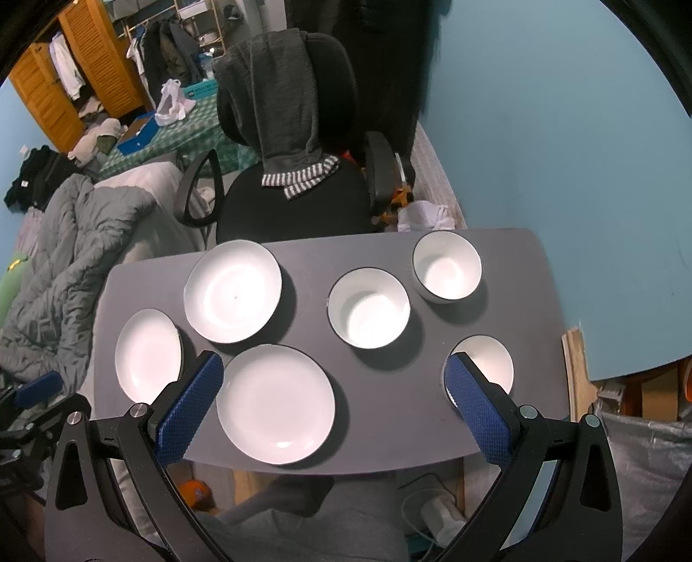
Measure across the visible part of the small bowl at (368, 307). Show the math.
Physical size ≈ 11.2 cm
Edge pixels: (350, 272), (386, 344)
Size in the image = √((386 − 350)² + (344 − 272)²) = 80 px
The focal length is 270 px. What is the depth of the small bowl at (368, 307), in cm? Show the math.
Depth = focal length × physical size ÷ size in the image = 270 × 11.2 ÷ 80 = 37.8 cm
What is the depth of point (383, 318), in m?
0.379
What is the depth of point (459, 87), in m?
0.562
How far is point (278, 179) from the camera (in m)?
0.774
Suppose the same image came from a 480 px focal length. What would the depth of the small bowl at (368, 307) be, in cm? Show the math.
Depth = focal length × physical size ÷ size in the image = 480 × 11.2 ÷ 80 = 67.2 cm
